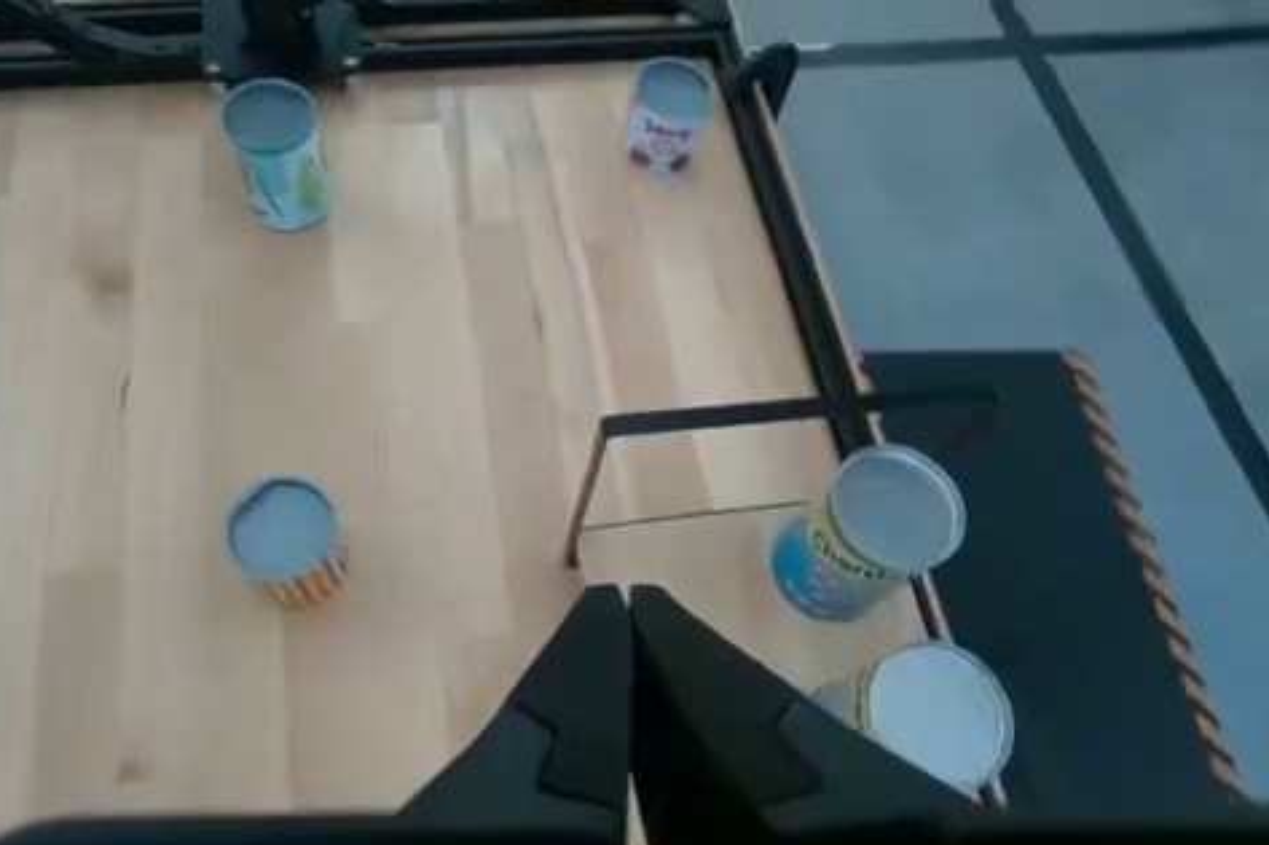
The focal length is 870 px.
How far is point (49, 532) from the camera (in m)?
0.544
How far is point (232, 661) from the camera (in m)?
0.519
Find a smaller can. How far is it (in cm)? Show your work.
Location: (677, 89)
Endpoints: (658, 169), (680, 61)
Span in pixels = √((680 - 658)² + (169 - 61)²) = 110 px
Real span ≈ 8.3 cm
Distance from the camera = focal length · real span / span in pixels = 870 · 8.3 / 110 = 65.6 cm
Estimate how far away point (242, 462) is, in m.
0.573
